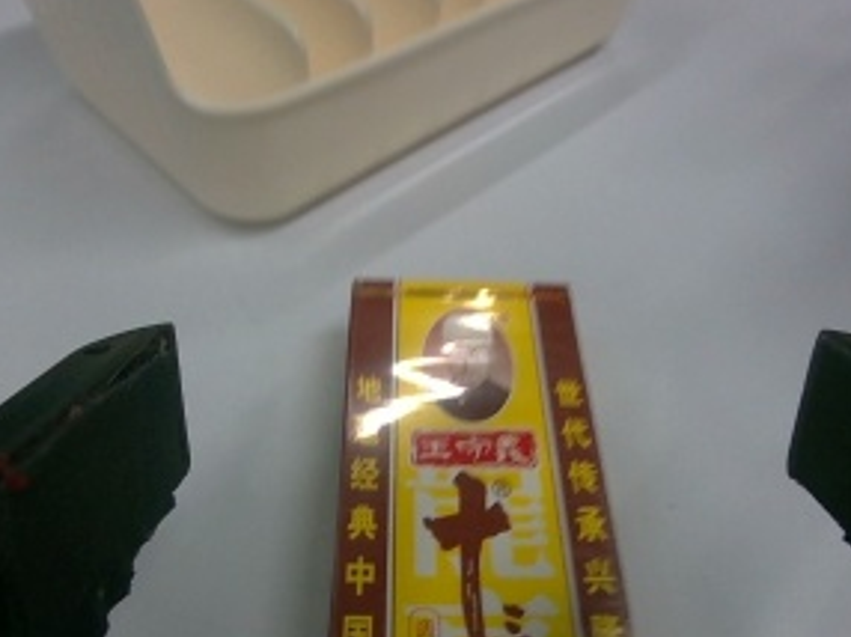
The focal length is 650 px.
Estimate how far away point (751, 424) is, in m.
0.181
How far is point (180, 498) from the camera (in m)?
0.158
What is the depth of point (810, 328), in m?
0.204
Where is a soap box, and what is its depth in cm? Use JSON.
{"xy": [477, 590], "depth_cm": 12.6}
